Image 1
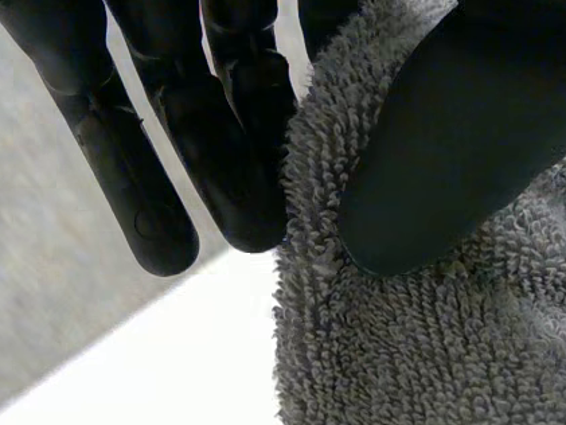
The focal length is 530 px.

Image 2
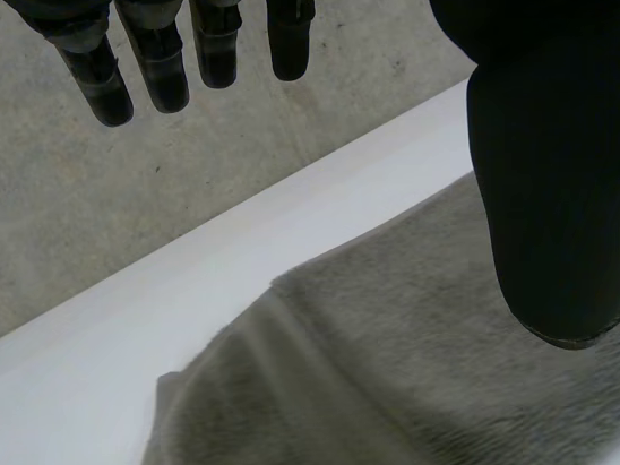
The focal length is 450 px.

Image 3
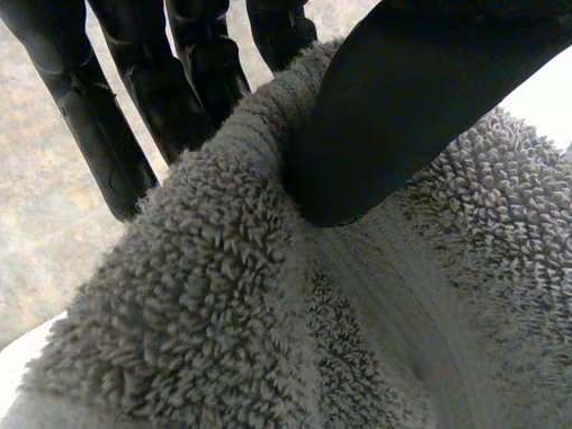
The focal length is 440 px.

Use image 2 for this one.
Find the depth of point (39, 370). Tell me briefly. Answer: About 41.9 cm.
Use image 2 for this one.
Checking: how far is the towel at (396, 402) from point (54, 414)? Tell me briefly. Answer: Looks like 27.2 cm.
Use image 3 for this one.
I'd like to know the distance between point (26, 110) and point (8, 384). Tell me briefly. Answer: Around 37.9 cm.
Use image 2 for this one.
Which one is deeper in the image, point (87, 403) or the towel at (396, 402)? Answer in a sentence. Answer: Point (87, 403) is further away.
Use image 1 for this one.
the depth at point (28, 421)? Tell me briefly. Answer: 57.4 cm.
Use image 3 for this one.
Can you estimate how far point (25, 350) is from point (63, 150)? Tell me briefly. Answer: roughly 30.3 cm
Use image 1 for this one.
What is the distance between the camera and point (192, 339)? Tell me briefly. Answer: Maybe 56.3 cm.
